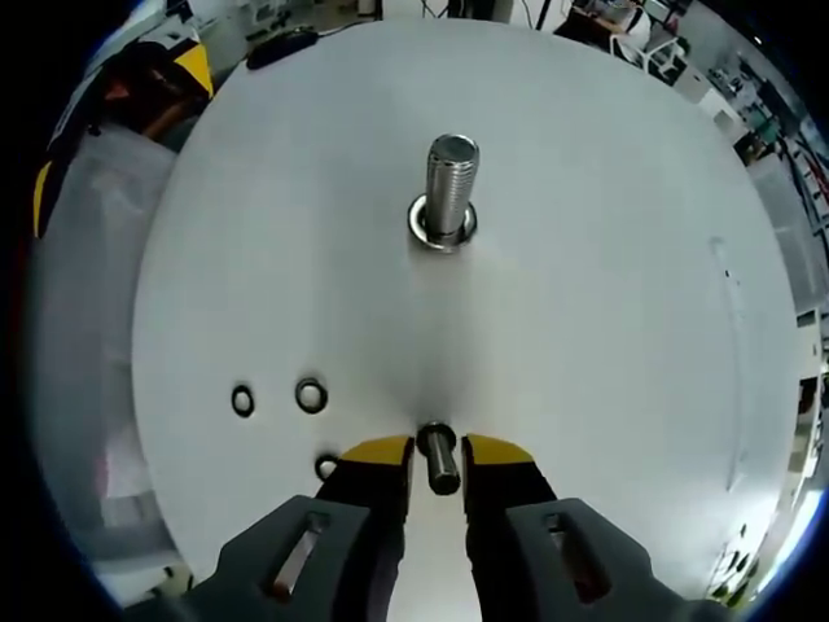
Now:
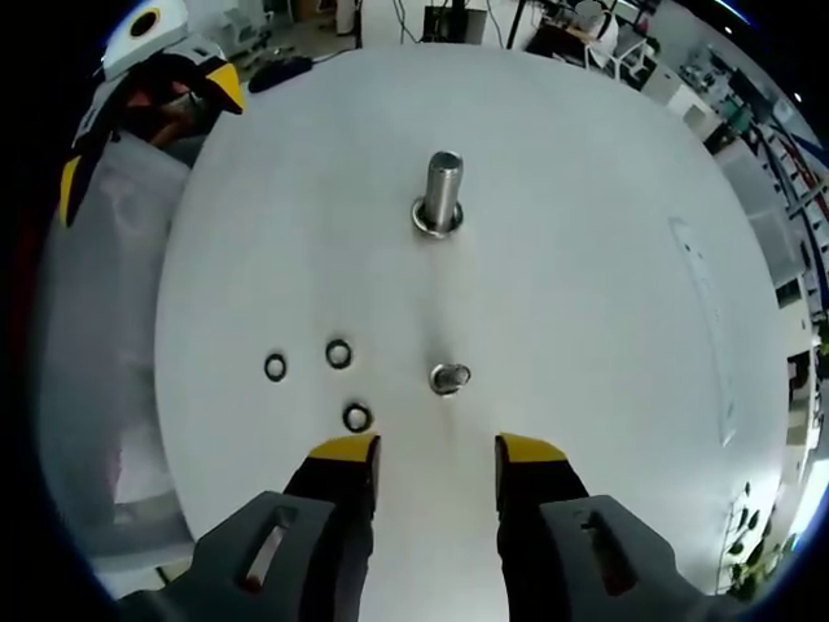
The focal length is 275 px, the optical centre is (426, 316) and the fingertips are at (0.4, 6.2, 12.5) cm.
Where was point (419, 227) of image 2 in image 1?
[418, 237]
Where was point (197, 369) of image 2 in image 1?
[174, 387]
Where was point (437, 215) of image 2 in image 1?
[441, 223]
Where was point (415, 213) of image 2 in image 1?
[414, 219]
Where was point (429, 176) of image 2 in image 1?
[429, 172]
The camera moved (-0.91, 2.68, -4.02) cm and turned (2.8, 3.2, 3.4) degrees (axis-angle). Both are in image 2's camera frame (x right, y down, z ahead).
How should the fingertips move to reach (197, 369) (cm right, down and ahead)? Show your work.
Match in image 1: (174, 387)
Lens distortion: too large to triangulate
Depth ≈ 15.5 cm
Right of the camera ≈ -17.7 cm
Down from the camera ≈ 4.2 cm
From the fingertips = (right, down, depth) − fingertips = (-17.7, 4.2, 15.5) − (0.4, 6.2, 12.5) = (-18.1, -2.0, 3.0) cm
Would closing now pinch that exact spot? no
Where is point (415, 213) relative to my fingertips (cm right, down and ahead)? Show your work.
Match in image 1: (414, 219)
Lens distortion: small
Corrected for the turn = (414, 219) rotated by (-2.8, -3.2, -3.4) degrees = (394, 235)
Shift in y = 235 − 213 = 22 px
Pixels from centre = 235 − 316 = -81 px
Depth = (focal length × move down − pixels from centre × move ahead) / shift = (275 × 2.68 − (-81) × (-4.02)) / 22 = (737 − 325.62) / 22 = 411.38 / 22 = 18.7 cm
Right of the camera ≈ -0.8 cm
Down from the camera ≈ -7.4 cm
From the fingertips = (right, down, depth) − fingertips = (-0.8, -7.4, 18.7) − (0.4, 6.2, 12.5) = (-1.2, -13.6, 6.2) cm
Would closing now pinch that exact spot? no
